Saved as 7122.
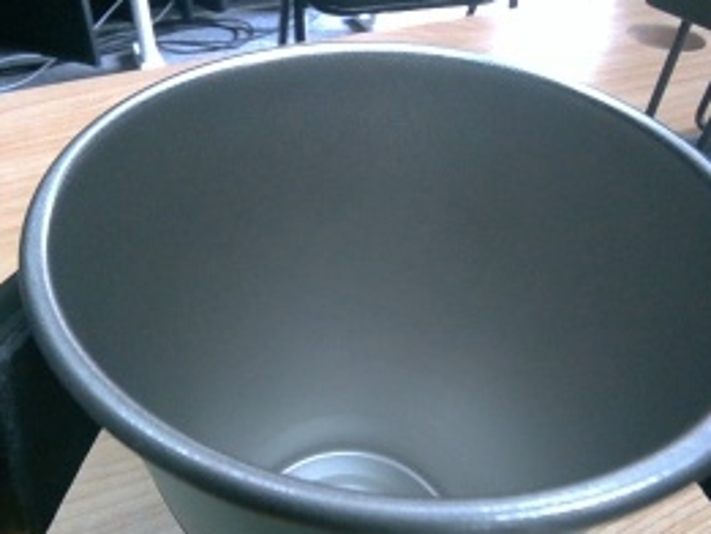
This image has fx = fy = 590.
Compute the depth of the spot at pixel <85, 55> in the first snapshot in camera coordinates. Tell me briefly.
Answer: Maybe 143 centimeters.
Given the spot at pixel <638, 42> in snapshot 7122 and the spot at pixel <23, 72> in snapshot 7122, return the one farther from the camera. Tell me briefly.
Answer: The spot at pixel <23, 72> in snapshot 7122, by depth.
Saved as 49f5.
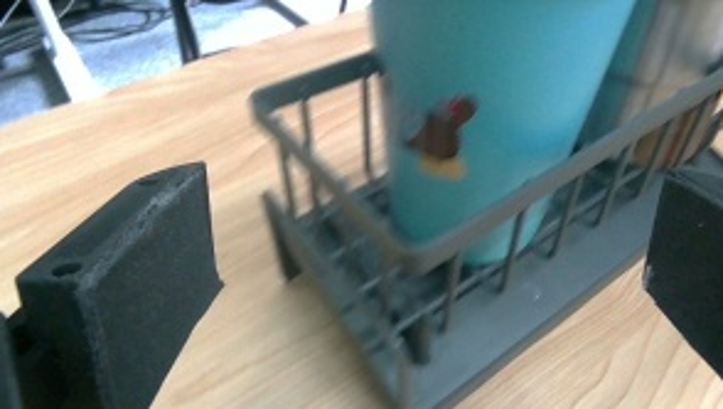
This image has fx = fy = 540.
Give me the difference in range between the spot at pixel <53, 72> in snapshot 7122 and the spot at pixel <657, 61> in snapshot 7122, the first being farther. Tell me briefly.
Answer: Looks like 127 centimeters.
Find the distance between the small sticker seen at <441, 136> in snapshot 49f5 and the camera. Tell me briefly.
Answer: Roughly 16 centimeters from the viewpoint.
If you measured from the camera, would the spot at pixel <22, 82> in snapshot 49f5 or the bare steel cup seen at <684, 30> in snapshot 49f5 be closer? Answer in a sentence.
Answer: That's the bare steel cup seen at <684, 30> in snapshot 49f5.
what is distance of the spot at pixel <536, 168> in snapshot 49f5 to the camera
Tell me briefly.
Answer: Maybe 16 centimeters.
